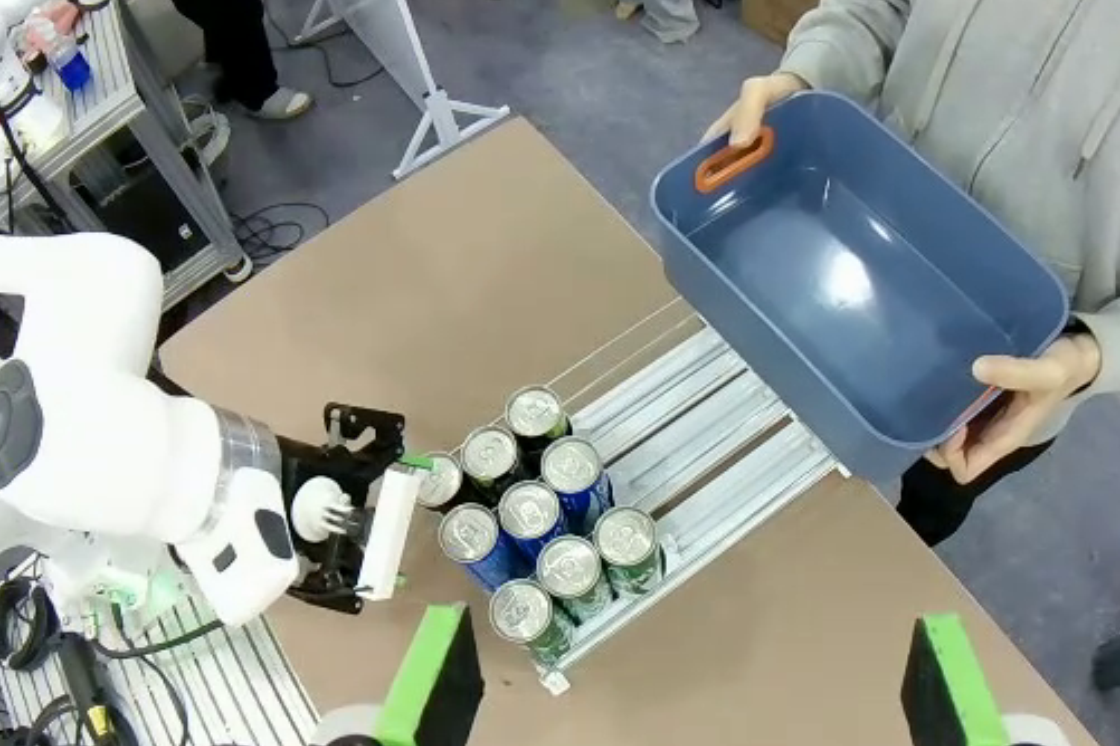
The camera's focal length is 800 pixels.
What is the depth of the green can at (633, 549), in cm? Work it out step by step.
Physical span ≈ 4.7 cm
Edge pixels: (602, 560), (657, 541)
Span in the image = sqrt((657 - 602)^2 + (560 - 541)^2) = 58 px
Depth = focal length * physical span / span in the image = 800 * 4.7 / 58 = 64.8 cm
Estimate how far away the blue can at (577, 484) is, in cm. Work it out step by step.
Physical span ≈ 4.5 cm
Edge pixels: (558, 496), (605, 469)
Span in the image = sqrt((605 - 558)^2 + (496 - 469)^2) = 54 px
Depth = focal length * physical span / span in the image = 800 * 4.5 / 54 = 66.7 cm
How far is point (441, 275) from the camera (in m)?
0.937
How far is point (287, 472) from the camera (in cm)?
44.4
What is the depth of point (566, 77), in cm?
230.2
